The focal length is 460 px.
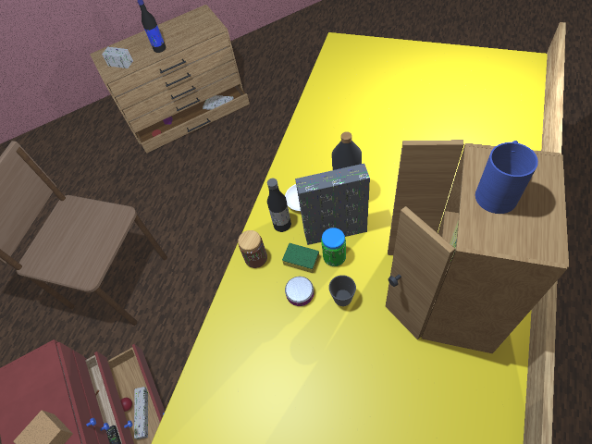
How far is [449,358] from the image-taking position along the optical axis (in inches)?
48.61

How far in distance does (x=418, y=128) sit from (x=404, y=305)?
760 millimetres

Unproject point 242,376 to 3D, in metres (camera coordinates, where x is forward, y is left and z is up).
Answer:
(1.264, 0.146, -0.427)

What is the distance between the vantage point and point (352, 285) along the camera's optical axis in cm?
131.2

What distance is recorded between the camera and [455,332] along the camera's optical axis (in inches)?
46.10

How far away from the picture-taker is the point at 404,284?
111.1 centimetres

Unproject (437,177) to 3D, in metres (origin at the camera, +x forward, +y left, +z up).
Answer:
(1.076, -0.330, 0.105)

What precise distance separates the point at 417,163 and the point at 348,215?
1.205ft

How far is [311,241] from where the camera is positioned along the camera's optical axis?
1452mm

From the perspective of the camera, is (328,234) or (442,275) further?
(328,234)

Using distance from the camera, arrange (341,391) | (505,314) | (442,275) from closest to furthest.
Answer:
1. (442,275)
2. (505,314)
3. (341,391)

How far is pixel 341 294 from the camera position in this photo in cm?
135.9

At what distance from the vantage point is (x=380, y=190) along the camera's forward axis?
1551mm

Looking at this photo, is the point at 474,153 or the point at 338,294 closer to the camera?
the point at 474,153

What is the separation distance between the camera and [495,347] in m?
1.187

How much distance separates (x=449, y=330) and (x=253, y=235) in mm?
597

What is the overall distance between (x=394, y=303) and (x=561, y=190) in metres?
0.518
